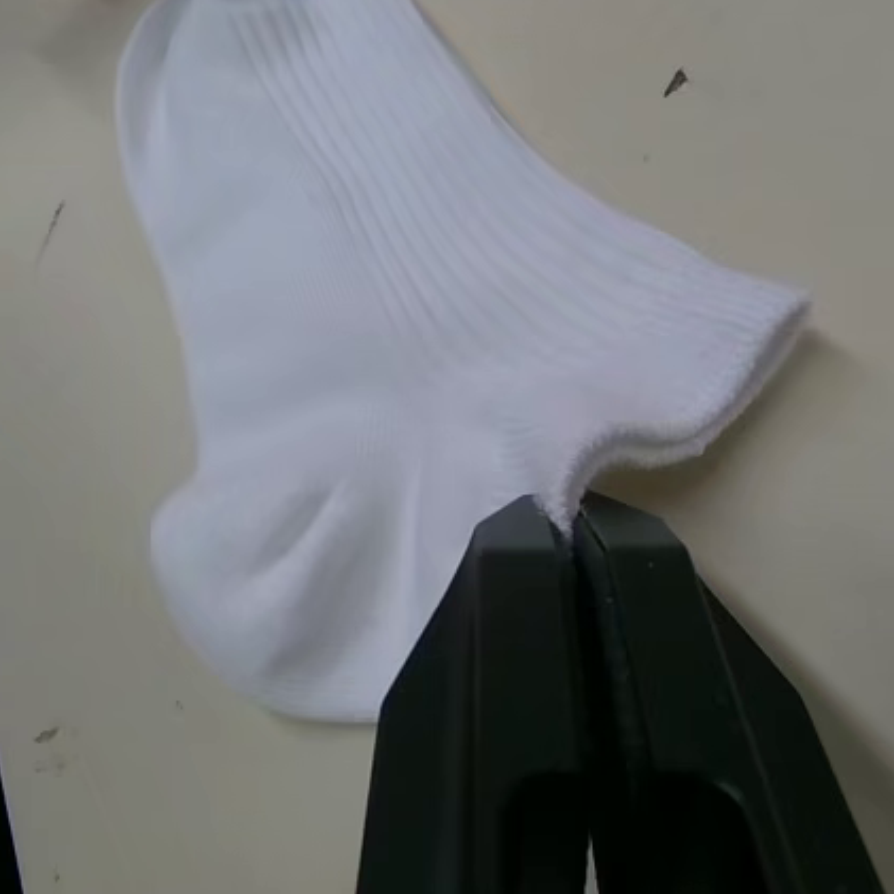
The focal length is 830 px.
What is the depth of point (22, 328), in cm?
19.3
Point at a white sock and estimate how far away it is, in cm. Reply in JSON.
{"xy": [432, 336], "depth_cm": 13.5}
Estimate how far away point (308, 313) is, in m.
0.149
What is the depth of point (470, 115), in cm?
16.1
